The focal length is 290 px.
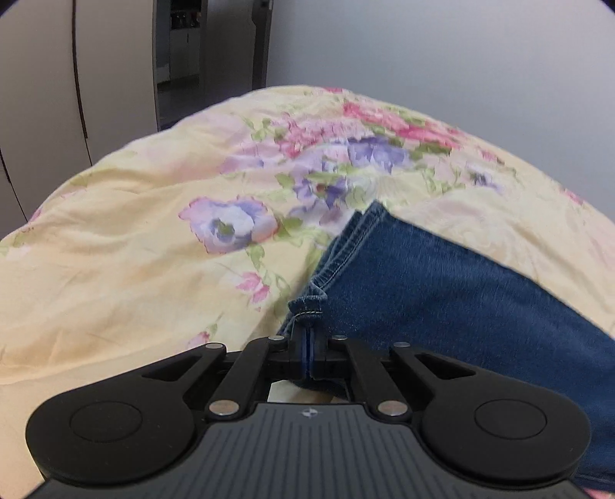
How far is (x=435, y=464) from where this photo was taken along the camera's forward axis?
40mm

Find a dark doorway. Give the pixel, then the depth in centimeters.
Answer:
(185, 50), 276.9 centimeters

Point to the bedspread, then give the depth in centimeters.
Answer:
(135,269), 17.4 centimeters

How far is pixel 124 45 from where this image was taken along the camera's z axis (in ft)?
2.629

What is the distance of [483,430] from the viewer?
1.79 inches

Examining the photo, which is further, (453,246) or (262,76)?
(262,76)

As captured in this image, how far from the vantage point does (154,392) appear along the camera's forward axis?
6.0 centimetres

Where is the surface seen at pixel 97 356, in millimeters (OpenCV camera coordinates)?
(-122, 58, 125)

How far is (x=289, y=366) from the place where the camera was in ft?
0.313

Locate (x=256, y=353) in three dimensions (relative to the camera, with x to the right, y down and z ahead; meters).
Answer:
(-0.017, 0.032, 0.089)

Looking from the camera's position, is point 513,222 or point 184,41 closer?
point 513,222

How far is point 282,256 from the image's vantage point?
0.215 meters

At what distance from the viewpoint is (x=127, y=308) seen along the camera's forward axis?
0.500 ft

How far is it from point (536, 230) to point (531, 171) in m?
0.315

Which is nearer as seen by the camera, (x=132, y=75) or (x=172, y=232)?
(x=172, y=232)

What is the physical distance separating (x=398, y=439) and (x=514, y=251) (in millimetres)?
295

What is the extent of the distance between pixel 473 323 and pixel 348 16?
190.0 centimetres

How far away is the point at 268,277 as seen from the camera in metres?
0.198

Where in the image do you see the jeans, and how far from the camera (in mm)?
(442, 283), 203 mm

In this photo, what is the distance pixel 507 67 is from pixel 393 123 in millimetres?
1327
